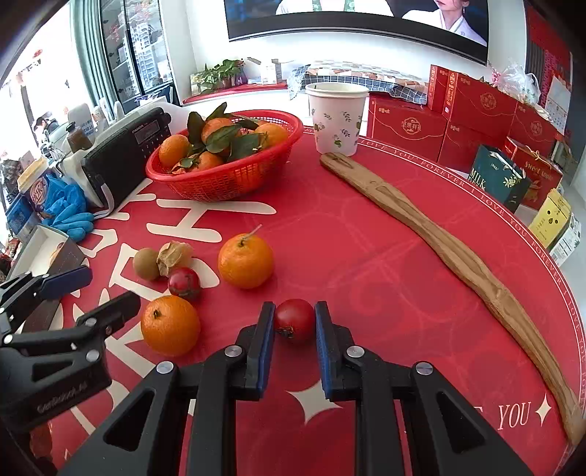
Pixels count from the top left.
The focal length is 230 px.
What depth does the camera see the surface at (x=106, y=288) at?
15.4cm
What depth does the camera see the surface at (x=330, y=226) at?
18.1cm
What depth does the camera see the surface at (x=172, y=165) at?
20.4cm
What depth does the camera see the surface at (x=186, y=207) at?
21.3cm
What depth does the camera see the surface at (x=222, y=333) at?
12.9cm
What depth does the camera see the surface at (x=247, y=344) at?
8.2cm
